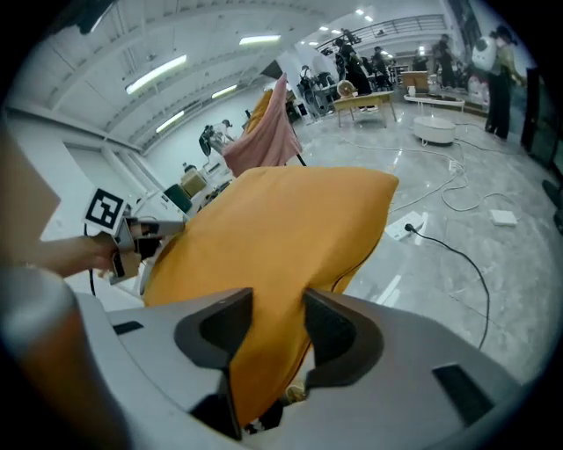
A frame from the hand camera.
The range from the camera to the surface at (241, 105) is 14.2ft.
Measured from the camera, the surface at (209, 182) is 12.5ft away.
From where the picture was taken, the surface at (266, 110) is about 2.3ft away.
Weighing the surface at (385, 295) against the surface at (347, 130) for camera distance, the nearer is the surface at (385, 295).
